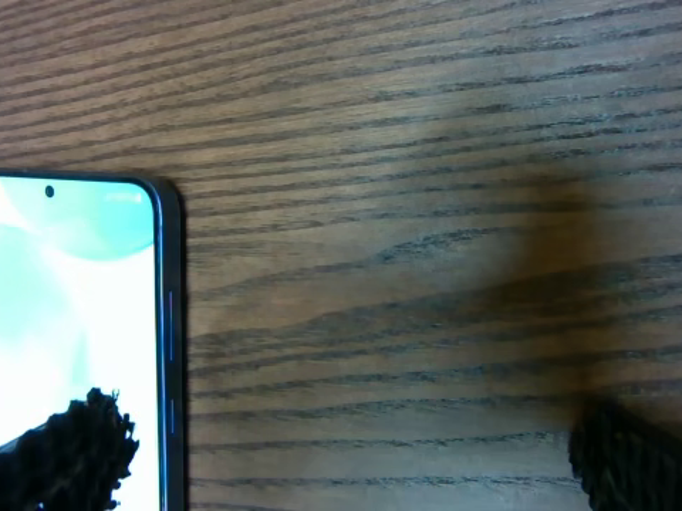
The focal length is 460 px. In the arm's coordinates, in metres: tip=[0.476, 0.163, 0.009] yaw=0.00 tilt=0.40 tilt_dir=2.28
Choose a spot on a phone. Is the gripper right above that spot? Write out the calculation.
Phone: pixel (76, 290)
Where the gripper would land: (382, 389)
Offset right in the image: about -0.086 m
Offset up in the image: about 0.021 m
Image right, in the arm's axes = (cos(yaw), sin(yaw)) = (cos(0.00), sin(0.00)) = (1.000, 0.000)
Image up, in the arm's axes = (-sin(yaw), cos(yaw)) = (0.000, 1.000)
Move = offset right * image right + offset up * image up = -0.086 * (1.000, 0.000) + 0.021 * (0.000, 1.000) = (-0.086, 0.021) m
Goal = tip + move = (0.476, 0.163) + (-0.086, 0.021) = (0.390, 0.184) m
Distance to move = sqrt((-0.086)^2 + 0.021^2) = 0.089 m
Lined up (within 0.02 m)? 0.089 >= 0.02, so no
